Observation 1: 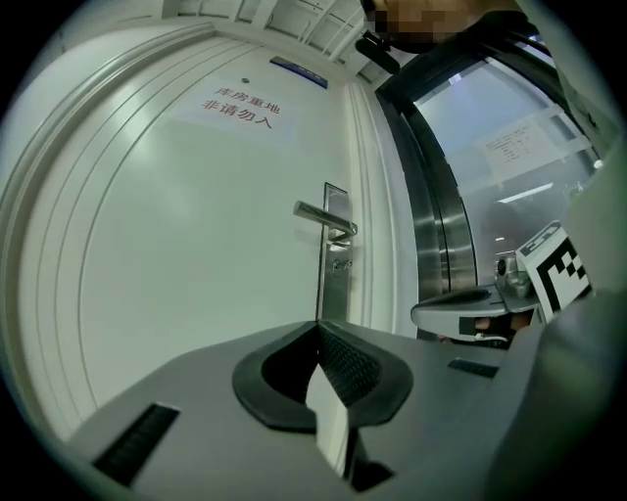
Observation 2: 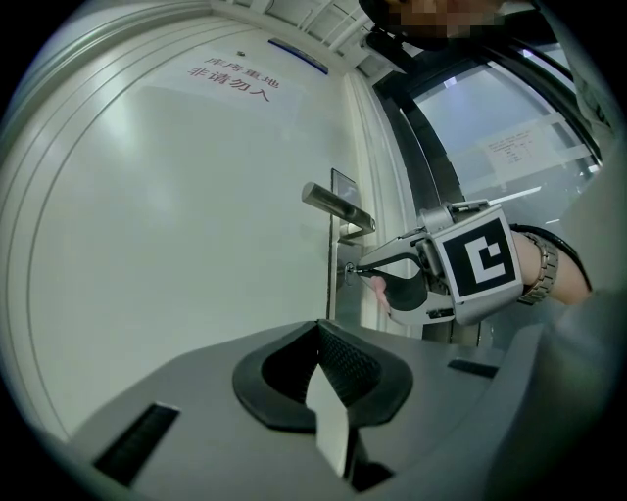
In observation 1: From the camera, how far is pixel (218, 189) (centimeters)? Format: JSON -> {"estimate_cm": 21.8}
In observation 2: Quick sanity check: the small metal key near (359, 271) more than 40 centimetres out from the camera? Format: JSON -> {"estimate": false}
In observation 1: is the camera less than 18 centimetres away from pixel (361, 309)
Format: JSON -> {"estimate": false}
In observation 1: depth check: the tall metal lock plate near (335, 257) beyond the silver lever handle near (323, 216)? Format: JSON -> {"estimate": true}
